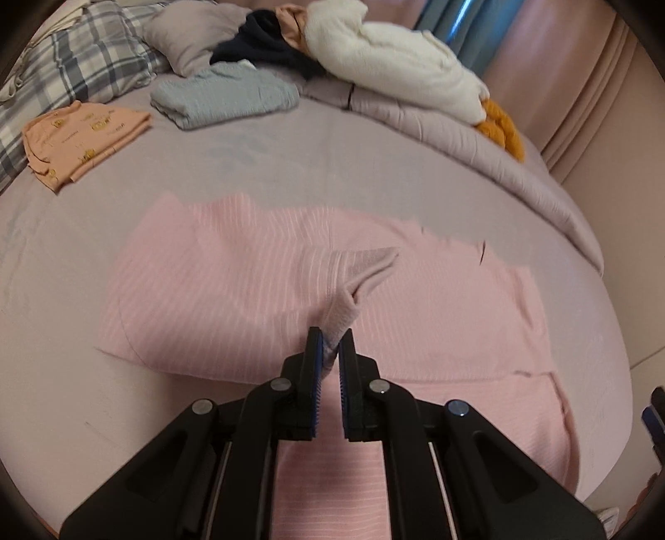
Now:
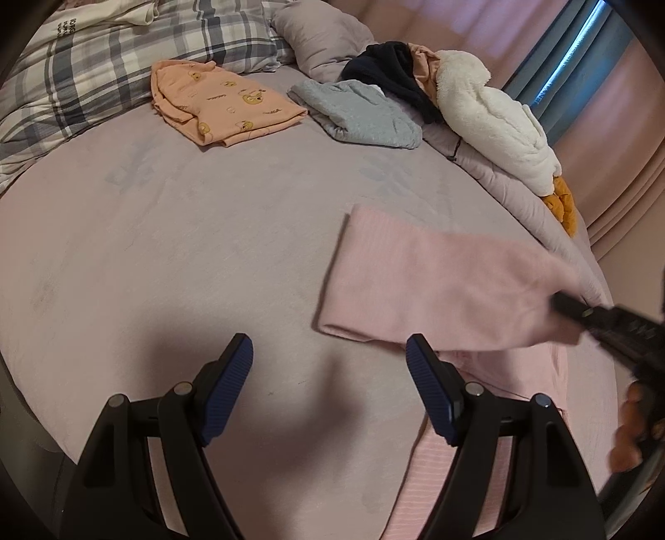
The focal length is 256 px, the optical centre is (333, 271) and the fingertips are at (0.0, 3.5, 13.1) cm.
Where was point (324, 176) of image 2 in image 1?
[155, 177]
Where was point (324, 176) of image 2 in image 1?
[155, 176]
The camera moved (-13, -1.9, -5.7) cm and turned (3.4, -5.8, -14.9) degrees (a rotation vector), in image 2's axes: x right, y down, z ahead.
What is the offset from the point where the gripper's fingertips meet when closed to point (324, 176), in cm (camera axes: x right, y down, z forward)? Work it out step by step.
Same point in image 1: (155, 177)
Lens distortion: too large to triangulate
Depth ≈ 29.8 cm
Right of the camera ≈ -1.1 cm
Down from the camera ≈ -11.6 cm
Offset = (right, down, depth) − fingertips = (-1.1, -11.6, 29.8) − (0.0, 3.5, 13.1) = (-1.1, -15.1, 16.7) cm
Between the fingers? no
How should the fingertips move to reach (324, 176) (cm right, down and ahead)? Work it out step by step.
Same point in image 1: (155, 176)
Lens distortion: too large to triangulate
Depth ≈ 29.8 cm
Right of the camera ≈ -1.0 cm
Down from the camera ≈ -11.6 cm
Offset = (right, down, depth) − fingertips = (-1.0, -11.6, 29.8) − (0.0, 3.5, 13.1) = (-1.0, -15.1, 16.7) cm
Between the fingers? no
